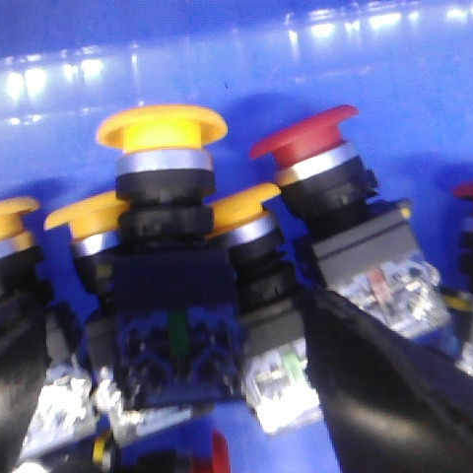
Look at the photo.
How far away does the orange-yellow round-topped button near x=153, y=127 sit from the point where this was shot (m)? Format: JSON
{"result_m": 0.134}
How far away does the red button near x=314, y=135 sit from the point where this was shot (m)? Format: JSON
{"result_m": 0.156}
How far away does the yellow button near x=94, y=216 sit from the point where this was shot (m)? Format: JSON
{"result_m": 0.155}
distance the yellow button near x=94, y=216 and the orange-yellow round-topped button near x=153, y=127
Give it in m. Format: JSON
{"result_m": 0.038}
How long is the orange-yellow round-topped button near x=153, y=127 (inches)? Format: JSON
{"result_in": 1.4}
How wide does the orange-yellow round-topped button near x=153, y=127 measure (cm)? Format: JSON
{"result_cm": 1.2}
